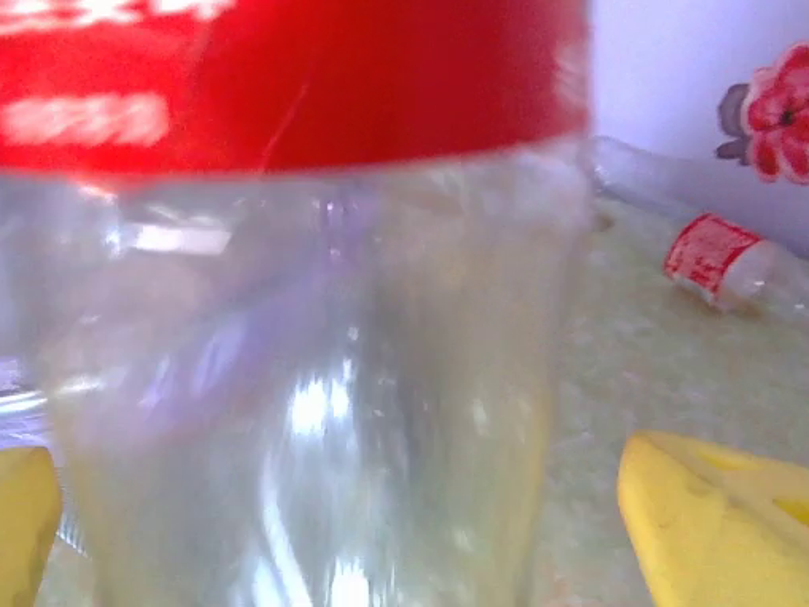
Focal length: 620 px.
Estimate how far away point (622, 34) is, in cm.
54.1
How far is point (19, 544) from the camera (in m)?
0.084
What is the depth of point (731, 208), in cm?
55.2
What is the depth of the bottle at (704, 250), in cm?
45.7
